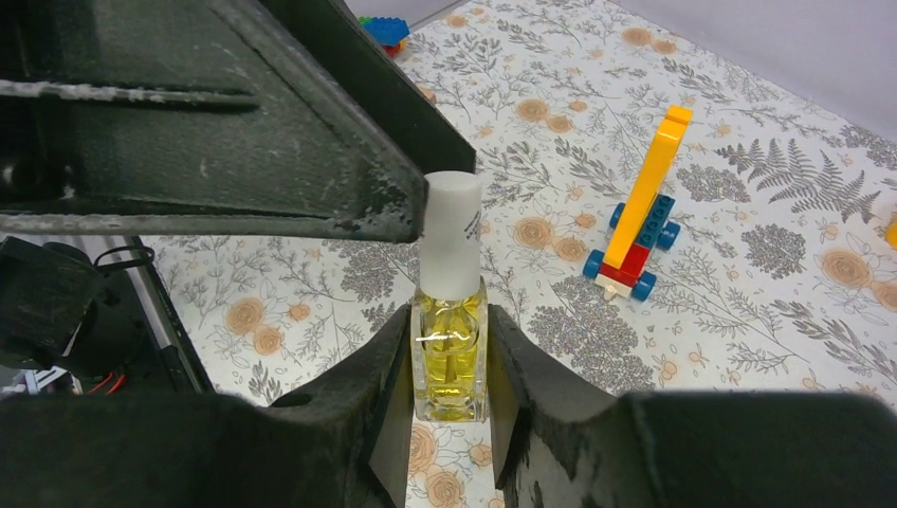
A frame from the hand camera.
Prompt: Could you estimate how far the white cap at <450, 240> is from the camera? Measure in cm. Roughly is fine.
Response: Roughly 11 cm

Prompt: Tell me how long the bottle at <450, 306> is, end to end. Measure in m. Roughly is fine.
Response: Roughly 0.07 m

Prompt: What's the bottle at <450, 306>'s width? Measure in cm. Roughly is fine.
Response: Roughly 2 cm

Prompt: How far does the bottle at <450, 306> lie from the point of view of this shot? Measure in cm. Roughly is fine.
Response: Roughly 12 cm

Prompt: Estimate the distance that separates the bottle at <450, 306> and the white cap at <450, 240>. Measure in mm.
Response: Roughly 18 mm

